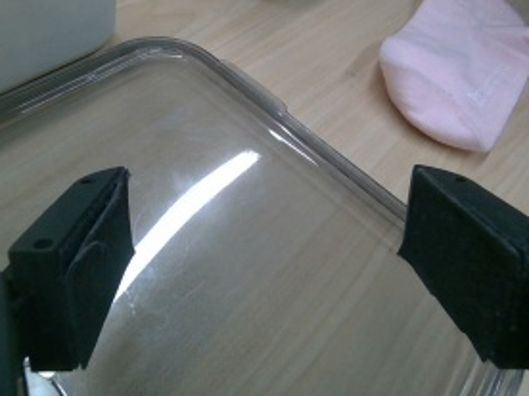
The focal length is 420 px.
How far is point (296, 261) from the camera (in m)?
0.15
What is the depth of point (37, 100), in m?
0.17
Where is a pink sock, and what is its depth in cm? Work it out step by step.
Location: (462, 56)
Edge pixels: (413, 19), (514, 101)
Size in pixels = sqrt((514 - 413)^2 + (101 - 19)^2) = 130 px
Real size ≈ 8.1 cm
Distance from the camera = focal length * real size / size in pixels = 420 * 8.1 / 130 = 26.2 cm
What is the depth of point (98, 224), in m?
0.08
